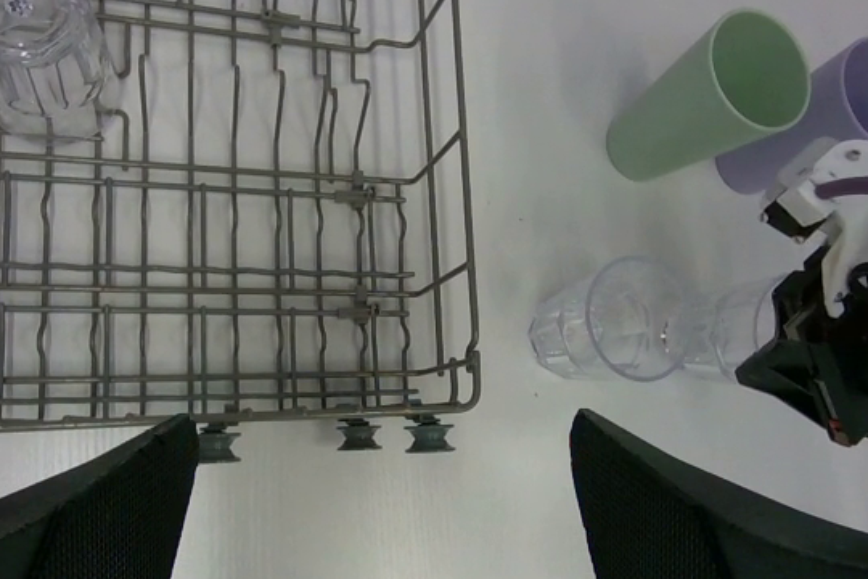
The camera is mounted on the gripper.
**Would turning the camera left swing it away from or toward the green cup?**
Away from.

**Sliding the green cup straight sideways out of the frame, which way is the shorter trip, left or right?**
Right.

